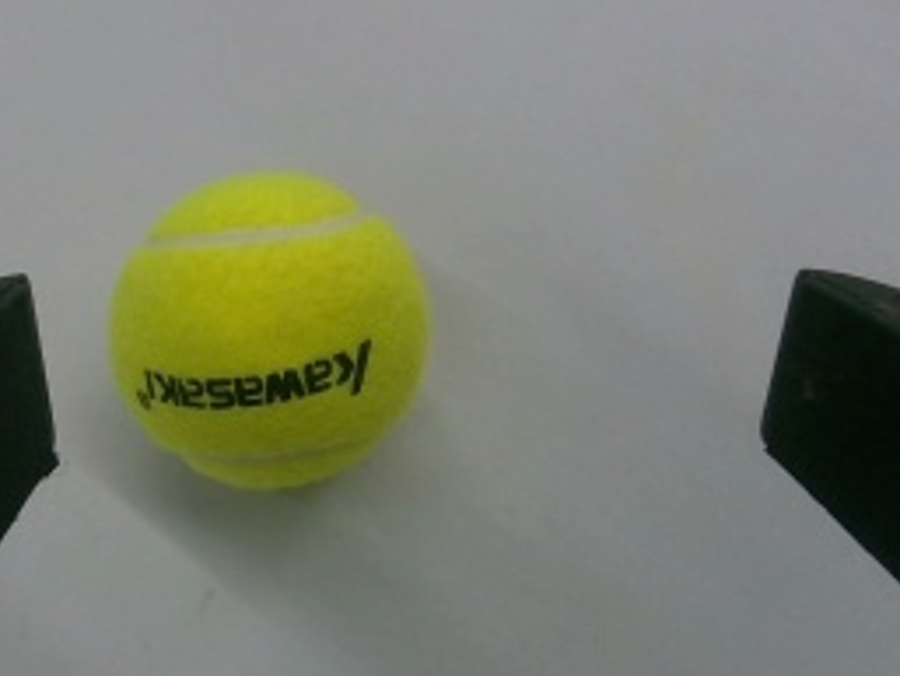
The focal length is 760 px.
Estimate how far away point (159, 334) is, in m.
0.14
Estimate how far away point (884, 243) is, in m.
0.23
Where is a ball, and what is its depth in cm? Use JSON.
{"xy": [267, 330], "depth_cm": 13.2}
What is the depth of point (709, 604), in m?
0.17
